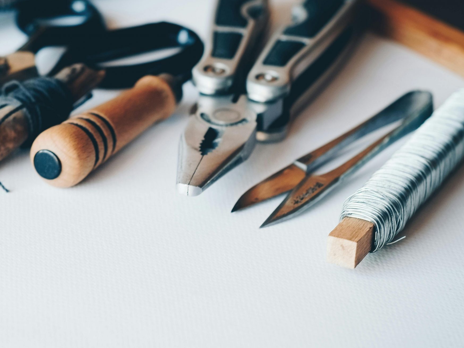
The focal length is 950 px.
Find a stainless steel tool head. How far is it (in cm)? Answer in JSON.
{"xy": [214, 141], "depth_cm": 35.2}
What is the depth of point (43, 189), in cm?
35.5
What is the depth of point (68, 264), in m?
0.325
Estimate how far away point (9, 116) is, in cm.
35.6
